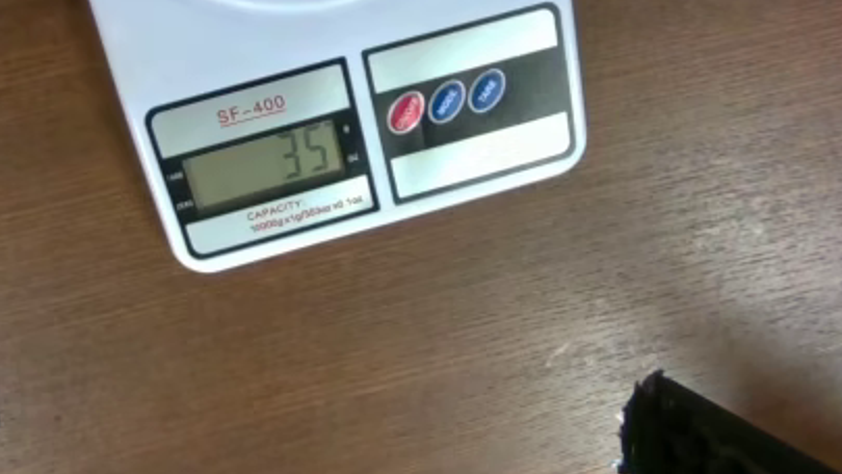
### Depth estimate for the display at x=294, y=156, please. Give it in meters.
0.23 m

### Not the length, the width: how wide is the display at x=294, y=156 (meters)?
0.02 m

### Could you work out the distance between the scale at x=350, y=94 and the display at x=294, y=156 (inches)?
1 in

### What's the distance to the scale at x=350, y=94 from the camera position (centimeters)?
23 cm

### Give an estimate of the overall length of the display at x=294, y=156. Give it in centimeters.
5 cm

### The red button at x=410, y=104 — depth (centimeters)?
23 cm

